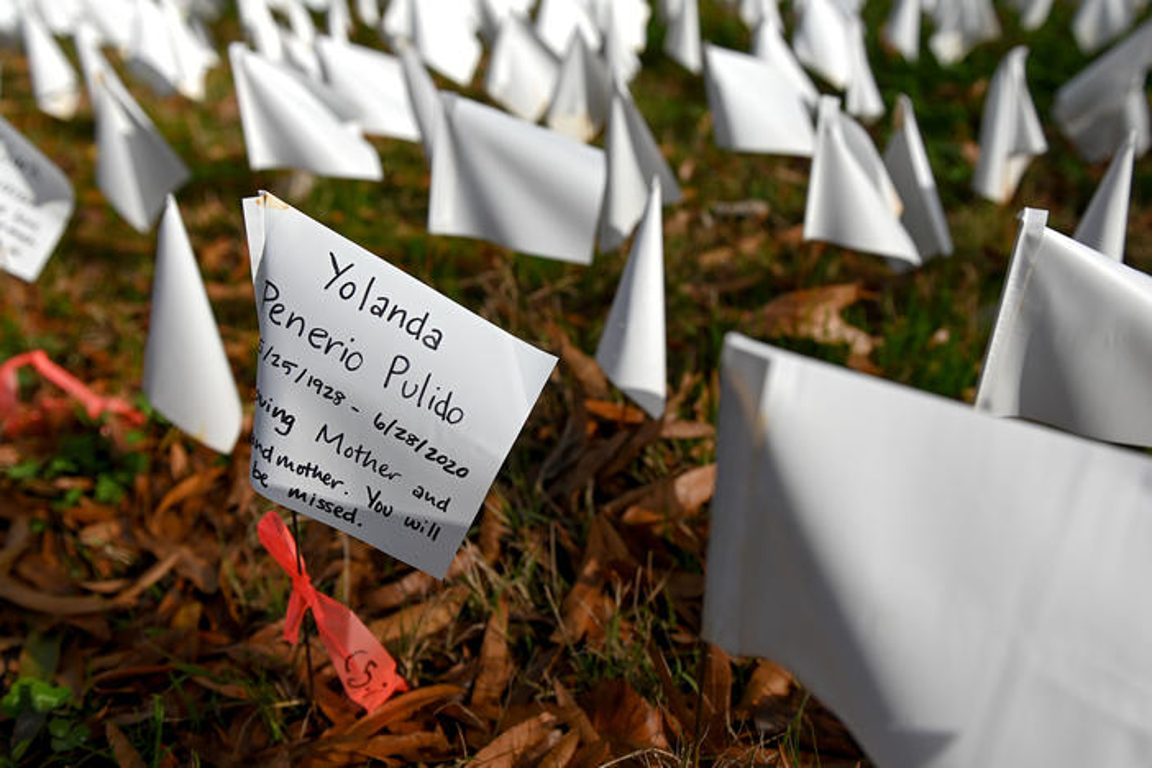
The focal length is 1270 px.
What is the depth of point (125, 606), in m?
0.638
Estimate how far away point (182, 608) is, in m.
0.627
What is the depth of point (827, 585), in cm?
37.5
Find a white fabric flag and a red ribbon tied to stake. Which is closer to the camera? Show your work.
White fabric flag: at (376, 391), depth ≈ 46.0 cm
Red ribbon tied to stake: at (332, 626), depth ≈ 52.7 cm
Depths: 46.0 < 52.7
Answer: white fabric flag
